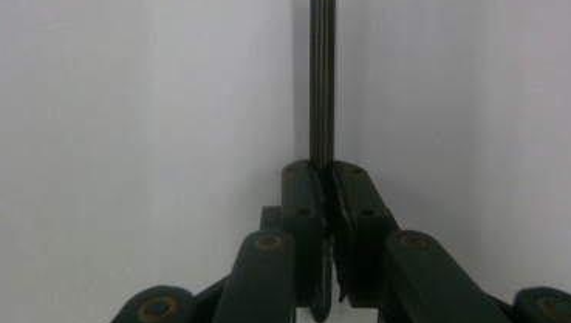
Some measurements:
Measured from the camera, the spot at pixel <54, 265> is 106 millimetres away.
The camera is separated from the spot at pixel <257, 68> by 105 millimetres.
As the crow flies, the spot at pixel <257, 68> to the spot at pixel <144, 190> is 52 millimetres.
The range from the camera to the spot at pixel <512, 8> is 107 millimetres.
